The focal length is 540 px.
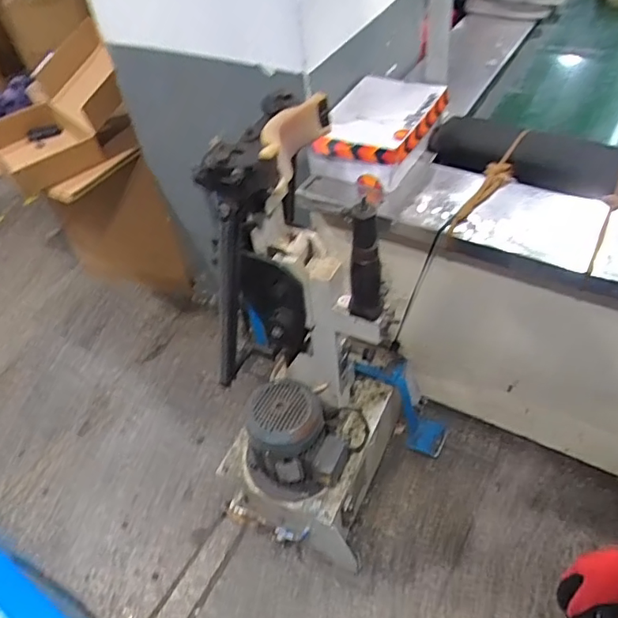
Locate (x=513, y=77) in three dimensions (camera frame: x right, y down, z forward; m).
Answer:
(0.548, -0.622, 1.443)

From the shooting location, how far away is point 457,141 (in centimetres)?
126.1

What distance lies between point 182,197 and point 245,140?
3.043 ft

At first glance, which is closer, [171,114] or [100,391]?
[171,114]

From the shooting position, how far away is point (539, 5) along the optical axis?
154.8 centimetres

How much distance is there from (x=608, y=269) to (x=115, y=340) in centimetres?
163.1

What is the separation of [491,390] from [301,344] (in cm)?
59.2

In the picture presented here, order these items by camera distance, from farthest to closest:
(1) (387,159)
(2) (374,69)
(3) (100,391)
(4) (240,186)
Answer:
(3) (100,391), (2) (374,69), (1) (387,159), (4) (240,186)

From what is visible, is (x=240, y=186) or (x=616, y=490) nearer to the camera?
(x=240, y=186)

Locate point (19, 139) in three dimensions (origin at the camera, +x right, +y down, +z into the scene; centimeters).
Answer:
(-94.7, -55.4, 176.0)

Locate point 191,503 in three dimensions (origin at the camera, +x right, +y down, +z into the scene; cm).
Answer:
(-34.6, 57.4, 158.6)

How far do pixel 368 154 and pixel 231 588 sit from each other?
1.114 metres

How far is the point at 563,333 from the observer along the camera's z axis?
1199 mm

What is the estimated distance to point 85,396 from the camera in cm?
182.7

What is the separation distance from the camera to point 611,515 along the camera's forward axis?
1.368 m

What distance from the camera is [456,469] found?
150.8 cm

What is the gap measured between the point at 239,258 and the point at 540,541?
3.438 feet

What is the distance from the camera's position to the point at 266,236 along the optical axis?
100.8cm

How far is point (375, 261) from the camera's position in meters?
0.950

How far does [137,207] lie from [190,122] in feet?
1.466

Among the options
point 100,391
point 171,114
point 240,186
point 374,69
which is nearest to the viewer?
point 240,186

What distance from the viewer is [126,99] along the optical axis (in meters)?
1.491

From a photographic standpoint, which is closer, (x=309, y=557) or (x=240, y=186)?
(x=240, y=186)
